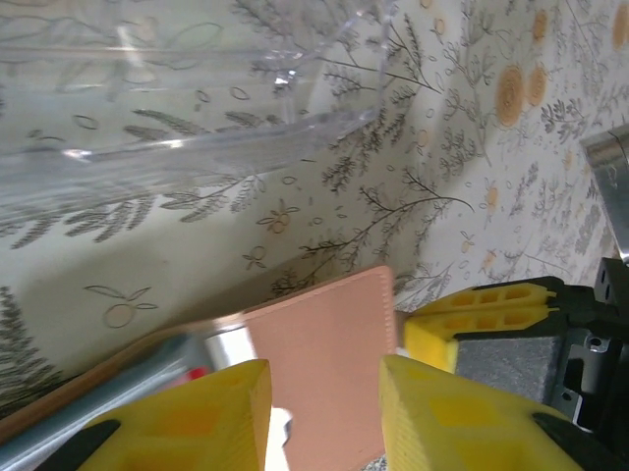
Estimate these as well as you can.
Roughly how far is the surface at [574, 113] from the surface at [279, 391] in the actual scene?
about 34.4 centimeters
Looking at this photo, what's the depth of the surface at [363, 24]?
about 15.8 centimeters
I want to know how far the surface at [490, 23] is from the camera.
about 21.8 centimeters
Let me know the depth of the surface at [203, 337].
about 12.8 centimeters
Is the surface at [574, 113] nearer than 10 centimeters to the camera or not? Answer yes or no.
no
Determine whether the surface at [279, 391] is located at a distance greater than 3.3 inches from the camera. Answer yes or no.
yes
